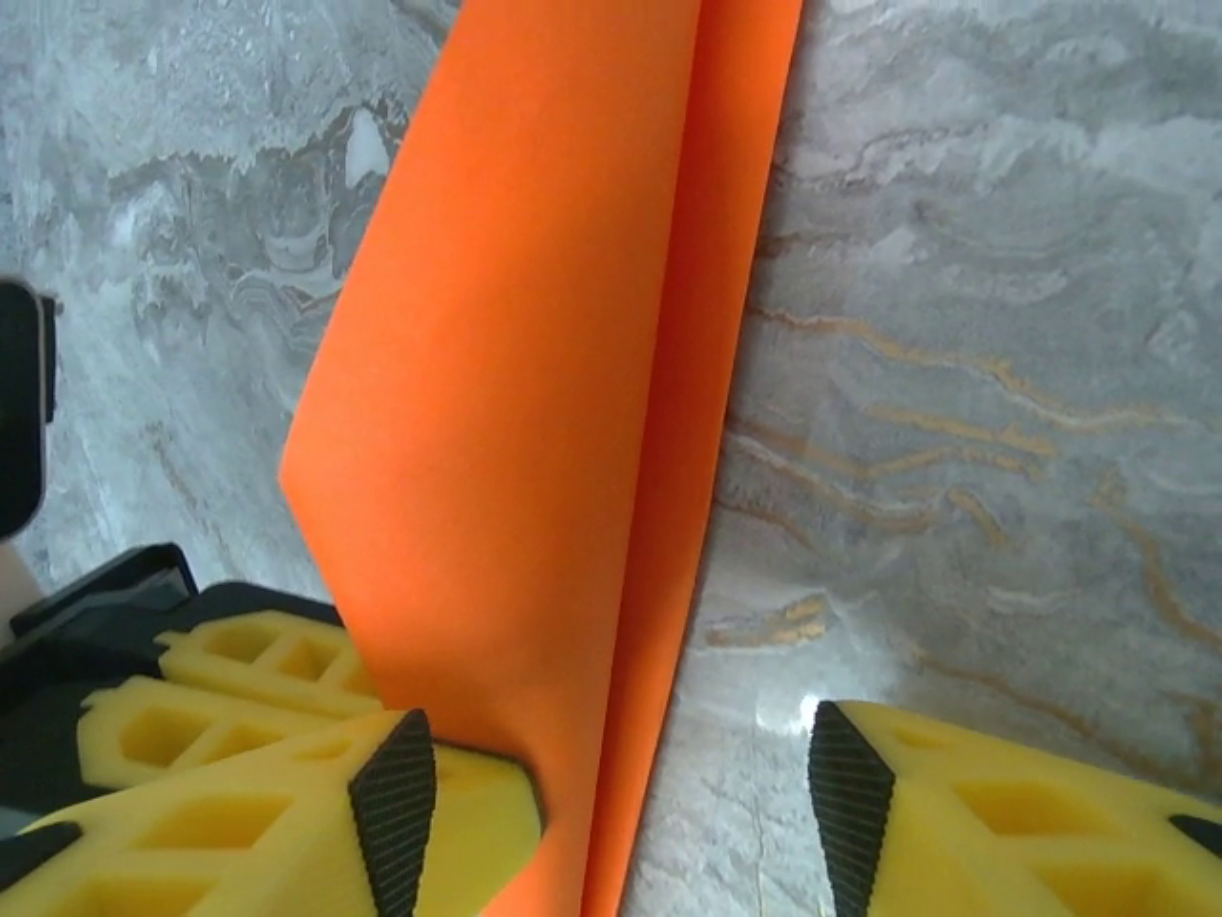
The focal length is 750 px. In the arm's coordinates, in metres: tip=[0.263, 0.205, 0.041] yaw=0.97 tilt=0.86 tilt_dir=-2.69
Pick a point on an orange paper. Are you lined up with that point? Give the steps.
Orange paper: at (503, 453)
Spot straight below the gripper: (758, 681)
Error right in the picture ≈ -0.014 m
Error up in the picture ≈ 0.036 m
Picture right, in the arm's axes = (cos(yaw), sin(yaw)) = (cos(0.97), sin(0.97)) = (0.565, 0.825)
Picture up, in the arm's axes = (-sin(yaw), cos(yaw)) = (-0.825, 0.565)
Move = error right · picture right + error up · picture up = -0.014 · (0.565, 0.825) + 0.036 · (-0.825, 0.565) = (-0.038, 0.009) m
Goal = tip + move = (0.263, 0.205) + (-0.038, 0.009) = (0.225, 0.214) m
Distance to move = √((-0.038)² + 0.009²) = 0.039 m
Lined up (within 0.02 m)? 0.039 ≥ 0.02, so no
